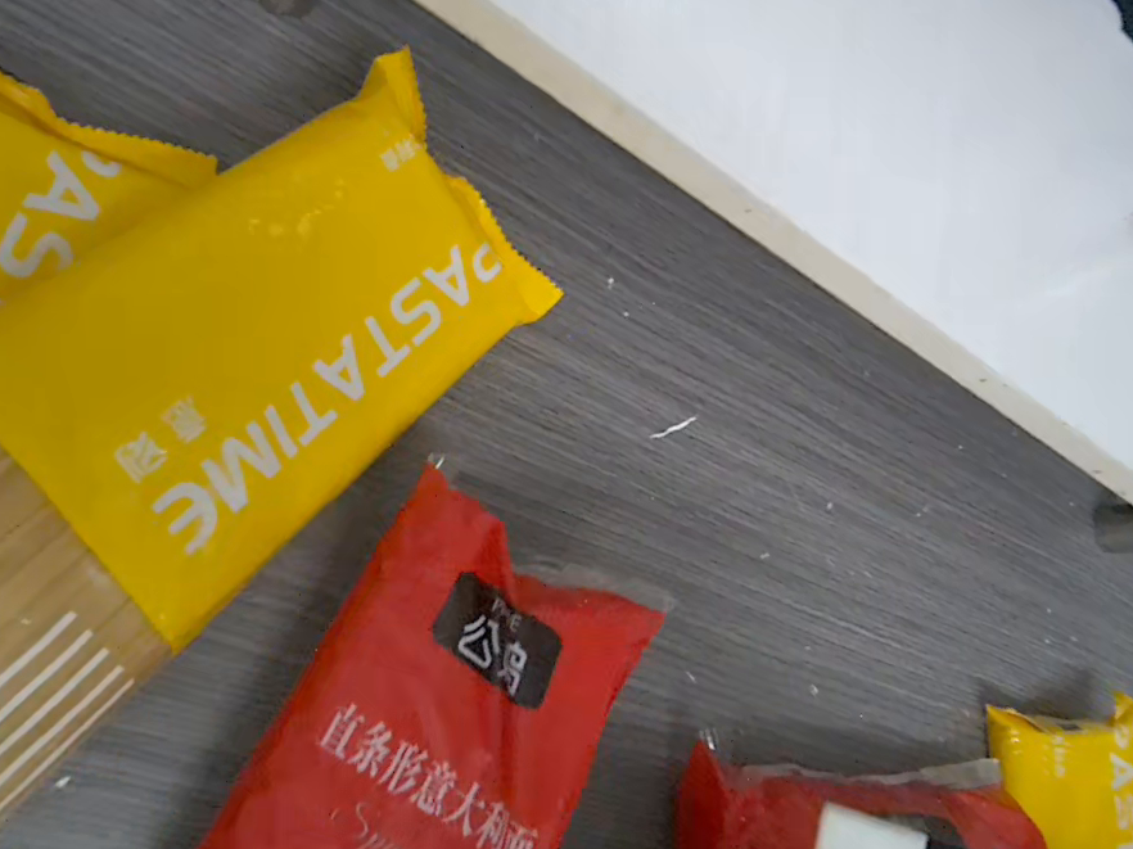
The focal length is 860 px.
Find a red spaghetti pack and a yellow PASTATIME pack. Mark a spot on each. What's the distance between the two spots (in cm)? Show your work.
Red spaghetti pack: pixel (392, 825), depth ≈ 21.3 cm
Yellow PASTATIME pack: pixel (195, 385), depth ≈ 20.8 cm
Gap in the image plane ≈ 11.2 cm
Depth gap = 21.3 - 20.8 = 0.5 cm
Straight-line distance = √(gap in the image plane² + depth gap²) = √(11.2² + 0.5²) = 11.2 cm
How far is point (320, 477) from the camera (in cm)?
22.8
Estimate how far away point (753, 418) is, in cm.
34.2
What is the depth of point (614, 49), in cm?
25.0
